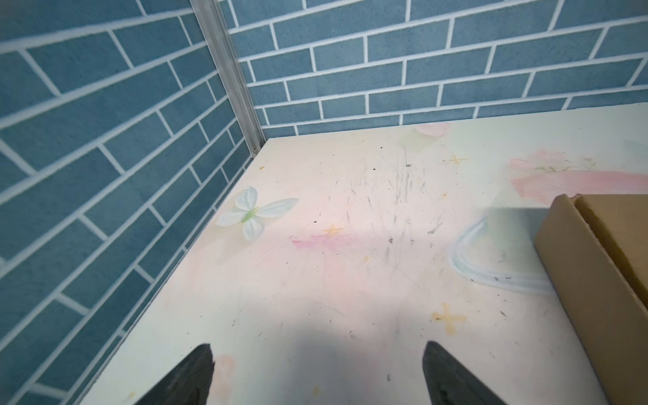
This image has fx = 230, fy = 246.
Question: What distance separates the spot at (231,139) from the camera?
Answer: 465mm.

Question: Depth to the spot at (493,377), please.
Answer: 150mm.

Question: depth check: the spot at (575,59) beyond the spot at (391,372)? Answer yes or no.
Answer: Yes.

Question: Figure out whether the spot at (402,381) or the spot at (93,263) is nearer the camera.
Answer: The spot at (402,381).

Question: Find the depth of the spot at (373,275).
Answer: 220mm.

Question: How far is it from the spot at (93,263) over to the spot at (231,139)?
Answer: 302mm.

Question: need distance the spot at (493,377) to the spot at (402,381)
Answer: 59mm.

